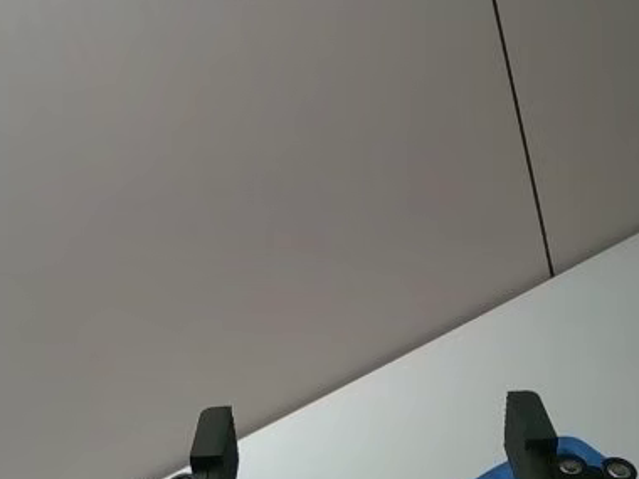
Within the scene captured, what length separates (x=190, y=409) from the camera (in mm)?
570

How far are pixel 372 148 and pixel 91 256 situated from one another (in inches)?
9.76

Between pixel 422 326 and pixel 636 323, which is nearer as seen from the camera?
pixel 636 323

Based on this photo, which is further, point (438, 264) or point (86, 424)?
point (438, 264)

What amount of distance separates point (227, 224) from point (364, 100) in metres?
0.157

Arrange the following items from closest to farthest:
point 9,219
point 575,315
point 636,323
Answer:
point 9,219 < point 636,323 < point 575,315

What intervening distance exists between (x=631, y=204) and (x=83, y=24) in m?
0.570

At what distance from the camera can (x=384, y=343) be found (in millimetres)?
628

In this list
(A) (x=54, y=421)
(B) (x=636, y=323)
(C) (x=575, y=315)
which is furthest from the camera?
(C) (x=575, y=315)

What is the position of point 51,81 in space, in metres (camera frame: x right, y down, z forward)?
(-0.193, -0.114, 0.473)

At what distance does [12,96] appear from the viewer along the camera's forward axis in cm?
46.6

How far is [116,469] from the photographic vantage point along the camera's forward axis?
0.557 m

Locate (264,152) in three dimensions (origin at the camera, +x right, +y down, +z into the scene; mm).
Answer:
(-45, -72, 543)

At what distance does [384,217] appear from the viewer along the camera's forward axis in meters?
0.597

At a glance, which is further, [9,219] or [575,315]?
[575,315]

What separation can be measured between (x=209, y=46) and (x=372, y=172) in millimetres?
177

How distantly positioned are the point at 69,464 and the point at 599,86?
0.595m

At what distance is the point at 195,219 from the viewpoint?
535 millimetres

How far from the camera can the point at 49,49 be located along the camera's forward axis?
1.534 ft

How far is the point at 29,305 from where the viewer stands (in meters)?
0.502

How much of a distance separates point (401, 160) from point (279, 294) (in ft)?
0.525

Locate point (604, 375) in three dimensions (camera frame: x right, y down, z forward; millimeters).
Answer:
(225, 107, 523)

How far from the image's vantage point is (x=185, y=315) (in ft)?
1.803
